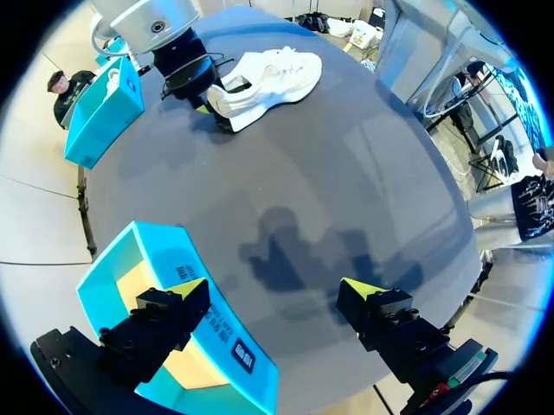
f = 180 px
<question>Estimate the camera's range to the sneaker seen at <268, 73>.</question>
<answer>About 265 mm</answer>
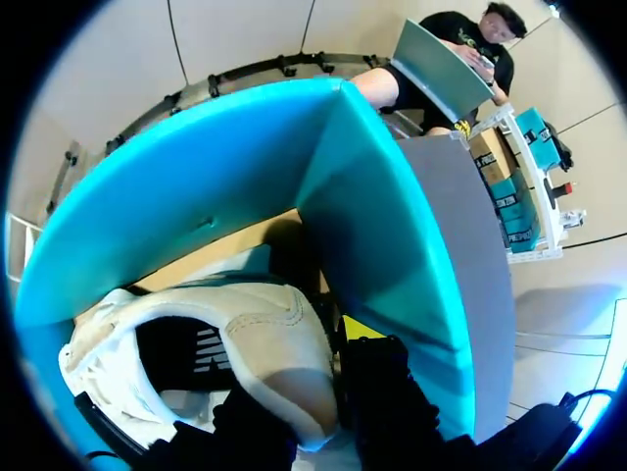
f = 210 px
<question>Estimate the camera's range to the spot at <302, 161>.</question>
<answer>About 98 mm</answer>
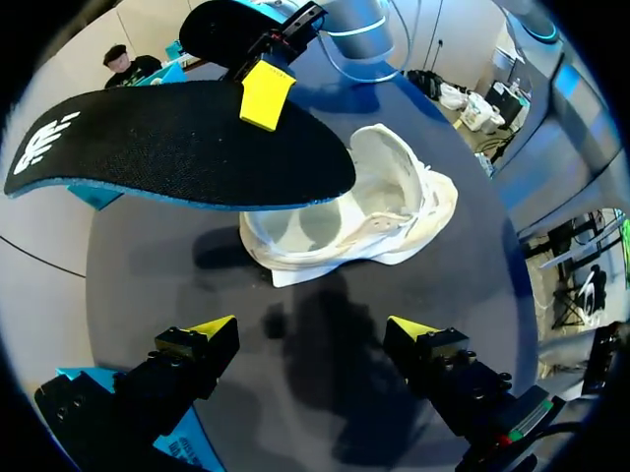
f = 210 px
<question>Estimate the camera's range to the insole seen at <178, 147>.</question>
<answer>About 62 mm</answer>
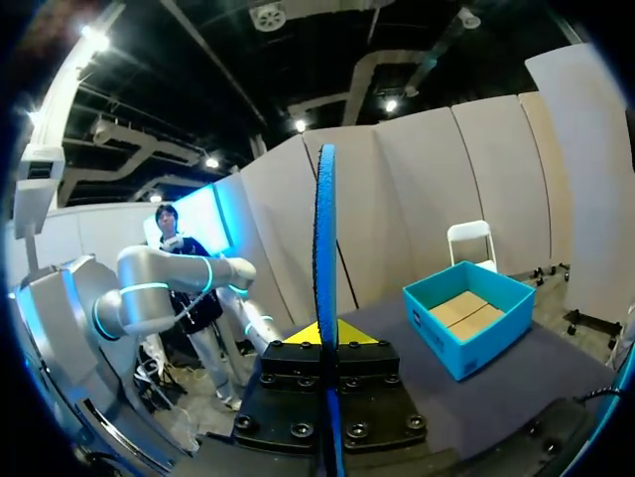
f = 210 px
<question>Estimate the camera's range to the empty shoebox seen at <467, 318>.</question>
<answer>About 578 mm</answer>
